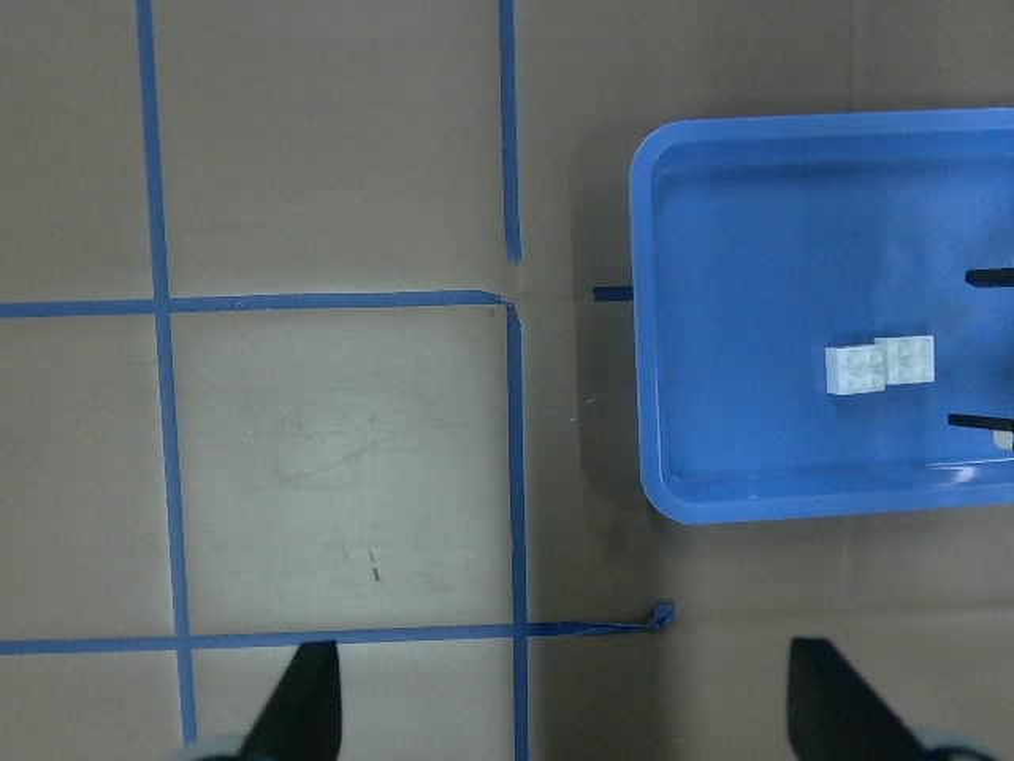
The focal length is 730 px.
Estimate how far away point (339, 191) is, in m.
0.500
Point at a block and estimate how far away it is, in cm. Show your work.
Location: (853, 365)
Edges: (853, 347), (857, 392)
Size in pixels = sqrt((857 - 853)^2 + (392 - 347)^2) = 45 px
Actual size: about 3.1 cm
Depth = focal length * actual size / size in pixels = 730 * 3.1 / 45 = 50.3 cm
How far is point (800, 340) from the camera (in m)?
0.518
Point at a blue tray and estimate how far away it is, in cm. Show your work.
Location: (794, 237)
Edges: (820, 117), (835, 513)
Size in pixels = sqrt((835 - 820)^2 + (513 - 117)^2) = 396 px
Actual size: about 26.2 cm
Depth = focal length * actual size / size in pixels = 730 * 26.2 / 396 = 48.3 cm
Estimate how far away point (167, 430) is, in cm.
51.0
